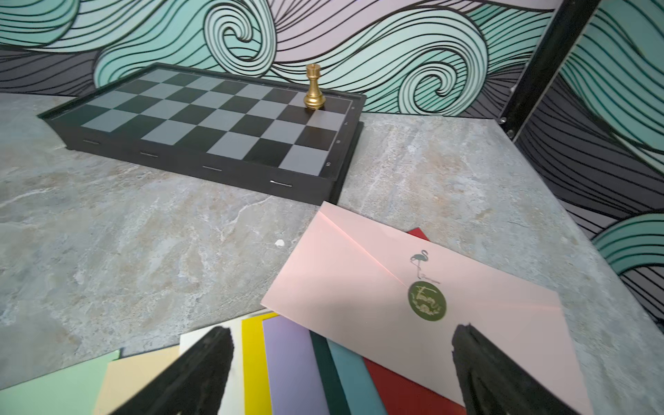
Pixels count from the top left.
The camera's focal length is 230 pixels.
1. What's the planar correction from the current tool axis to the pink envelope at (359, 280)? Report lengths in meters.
It's 0.016 m right and 0.046 m down in the gripper's frame.
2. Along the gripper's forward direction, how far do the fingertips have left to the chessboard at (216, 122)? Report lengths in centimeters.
Roughly 23.1 cm ahead of the tips.
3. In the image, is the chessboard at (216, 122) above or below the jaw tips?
In the image, the chessboard at (216, 122) is above the jaw tips.
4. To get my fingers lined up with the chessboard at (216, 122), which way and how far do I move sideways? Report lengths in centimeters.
15.1 cm left, roughly.
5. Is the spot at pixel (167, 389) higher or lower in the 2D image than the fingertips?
In the 2D image, the spot at pixel (167, 389) appears lower than the fingertips.
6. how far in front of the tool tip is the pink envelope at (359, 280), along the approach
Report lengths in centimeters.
8.0 cm ahead.
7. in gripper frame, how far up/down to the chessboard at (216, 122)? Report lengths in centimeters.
The TCP, moving up or down in the tool frame to center on the chessboard at (216, 122), needs to go 4.5 cm up.
